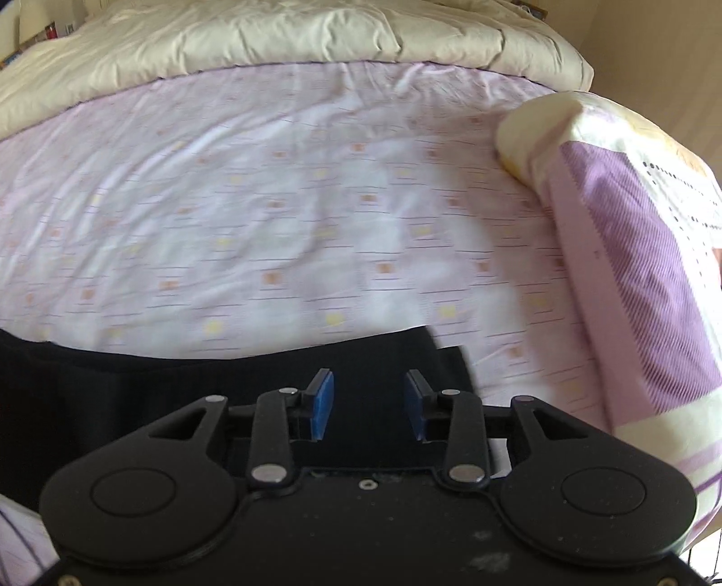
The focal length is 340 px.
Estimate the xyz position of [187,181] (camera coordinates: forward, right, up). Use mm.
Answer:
(304, -193, 122)

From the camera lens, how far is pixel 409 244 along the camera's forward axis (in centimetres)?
29.4

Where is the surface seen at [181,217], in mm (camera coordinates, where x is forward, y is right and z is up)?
(280, -180, 77)

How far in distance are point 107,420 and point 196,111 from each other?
1.356ft

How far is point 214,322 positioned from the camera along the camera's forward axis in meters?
0.234

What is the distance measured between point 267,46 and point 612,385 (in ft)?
2.197

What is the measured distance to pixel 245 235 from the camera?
27.8 cm

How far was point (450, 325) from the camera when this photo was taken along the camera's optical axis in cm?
26.0

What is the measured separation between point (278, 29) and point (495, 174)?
44.5 centimetres

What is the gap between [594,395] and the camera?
24.1cm

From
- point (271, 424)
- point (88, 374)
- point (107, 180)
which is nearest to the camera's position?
point (271, 424)

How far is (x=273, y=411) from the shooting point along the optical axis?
0.081 metres

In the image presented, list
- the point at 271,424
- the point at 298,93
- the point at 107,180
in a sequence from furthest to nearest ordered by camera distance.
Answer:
the point at 298,93 → the point at 107,180 → the point at 271,424

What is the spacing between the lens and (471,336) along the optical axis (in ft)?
0.842

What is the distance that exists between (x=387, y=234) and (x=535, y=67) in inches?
23.90

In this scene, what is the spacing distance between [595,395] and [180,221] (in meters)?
0.412

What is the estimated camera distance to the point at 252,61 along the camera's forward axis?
18.16 inches

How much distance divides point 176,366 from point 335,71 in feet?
1.707

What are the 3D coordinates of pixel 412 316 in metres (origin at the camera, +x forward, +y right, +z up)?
(0.259, 0.032, -0.015)

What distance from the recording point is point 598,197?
0.255 meters

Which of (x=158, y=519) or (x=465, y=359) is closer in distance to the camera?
(x=158, y=519)

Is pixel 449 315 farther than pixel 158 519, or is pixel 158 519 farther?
pixel 449 315
